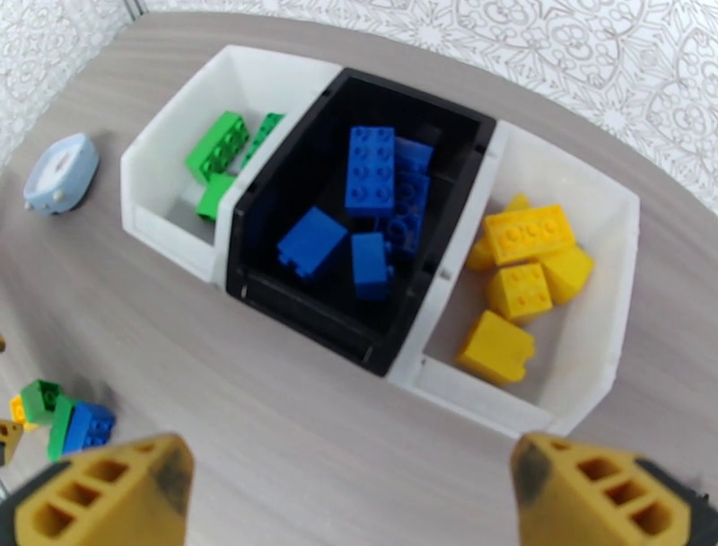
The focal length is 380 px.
Pulling a string tight with the blue brick at column 370, row 169 as the anchor and the yellow lego at column 497, row 349 as the far end, which way does it stretch in the image, left or right?
(A) right (B) left
Answer:
(A)
To nudge the yellow lego at column 497, row 349 with the gripper, which way should the gripper head, right or left, from the camera's view?
(A) left (B) right
Answer:
(B)
Ranking the objects by how close they appear to the image's bottom edge, closest first, does the yellow lego at column 497, row 349 rank above the blue brick at column 370, row 169?
(A) no (B) yes
Answer:
(B)
Suppose the image is rotated so its left edge becomes the top edge. Would the yellow brick at column 517, row 293 be above or below the blue brick at column 370, row 169?
(A) below (B) above
Answer:
(A)
